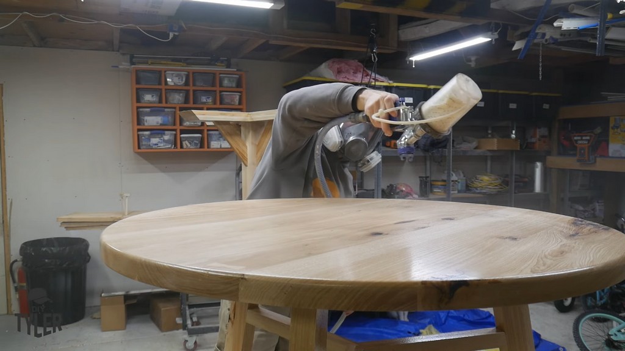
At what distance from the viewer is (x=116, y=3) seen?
2.99 metres

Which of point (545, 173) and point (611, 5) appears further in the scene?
point (545, 173)

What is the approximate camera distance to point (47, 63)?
385 centimetres

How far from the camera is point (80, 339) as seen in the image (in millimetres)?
3297

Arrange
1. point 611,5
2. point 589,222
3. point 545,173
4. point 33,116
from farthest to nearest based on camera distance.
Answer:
point 545,173
point 33,116
point 611,5
point 589,222

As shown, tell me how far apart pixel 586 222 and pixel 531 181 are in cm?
508

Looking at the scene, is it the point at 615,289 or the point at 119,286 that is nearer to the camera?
the point at 615,289

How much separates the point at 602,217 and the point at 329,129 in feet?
17.6

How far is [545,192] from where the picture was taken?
18.2 feet

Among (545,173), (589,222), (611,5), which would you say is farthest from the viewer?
(545,173)

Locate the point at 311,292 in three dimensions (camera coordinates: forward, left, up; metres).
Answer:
(0.57, 0.00, -0.15)

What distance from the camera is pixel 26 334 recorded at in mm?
3406

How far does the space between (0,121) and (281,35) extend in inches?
96.7

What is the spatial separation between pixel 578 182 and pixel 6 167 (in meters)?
6.22

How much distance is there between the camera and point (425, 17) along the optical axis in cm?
320

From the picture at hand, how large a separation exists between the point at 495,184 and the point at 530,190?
0.77 metres

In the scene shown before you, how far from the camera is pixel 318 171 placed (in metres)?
1.46

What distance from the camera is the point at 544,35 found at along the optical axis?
139 inches

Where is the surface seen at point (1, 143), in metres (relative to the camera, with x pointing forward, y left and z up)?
(3.77, 2.61, 0.27)

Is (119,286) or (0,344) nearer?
(0,344)

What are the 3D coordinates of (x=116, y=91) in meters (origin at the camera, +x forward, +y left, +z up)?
(4.05, 1.77, 0.76)

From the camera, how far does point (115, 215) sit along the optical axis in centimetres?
360

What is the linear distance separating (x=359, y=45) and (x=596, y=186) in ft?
12.6
